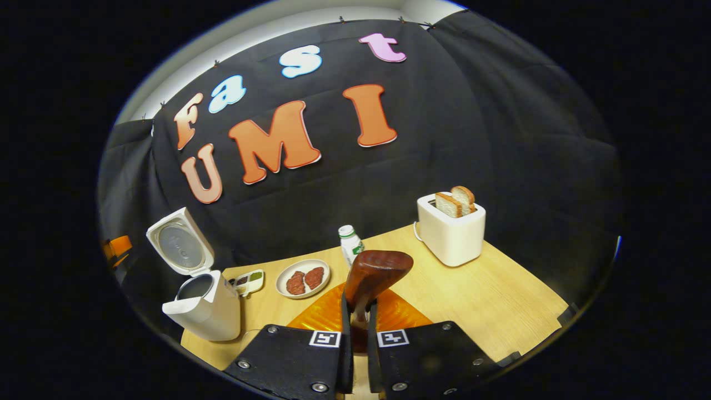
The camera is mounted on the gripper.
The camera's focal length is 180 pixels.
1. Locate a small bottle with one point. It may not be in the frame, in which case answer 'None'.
350,243
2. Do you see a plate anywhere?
Yes.
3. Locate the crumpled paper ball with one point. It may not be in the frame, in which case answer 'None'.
None
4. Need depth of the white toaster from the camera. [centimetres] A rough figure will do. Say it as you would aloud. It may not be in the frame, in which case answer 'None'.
Thirty-six centimetres.
